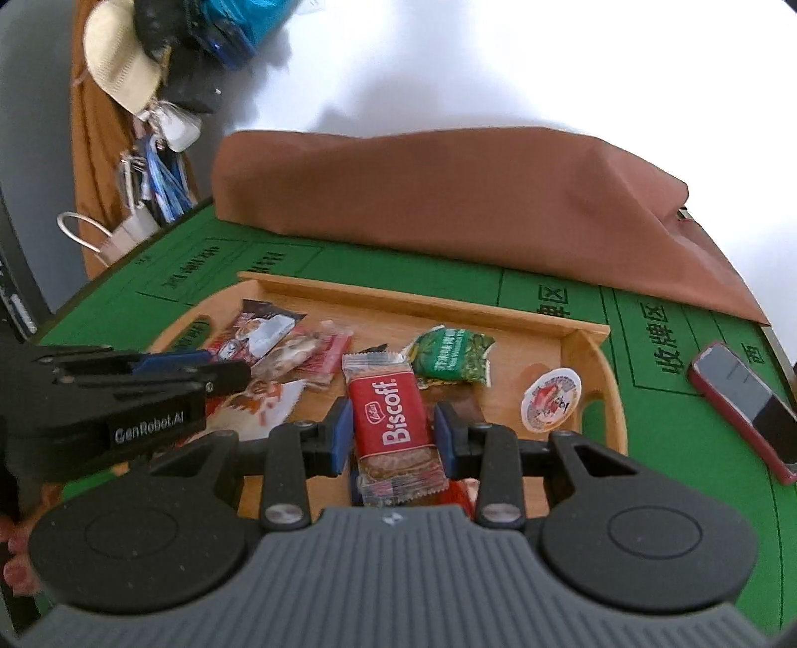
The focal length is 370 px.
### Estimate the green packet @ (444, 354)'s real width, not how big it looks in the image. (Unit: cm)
Something like 6.0 centimetres.

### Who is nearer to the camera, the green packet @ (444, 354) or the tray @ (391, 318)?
The green packet is closer.

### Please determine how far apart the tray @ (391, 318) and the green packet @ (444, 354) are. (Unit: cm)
Looks like 8.3 centimetres.

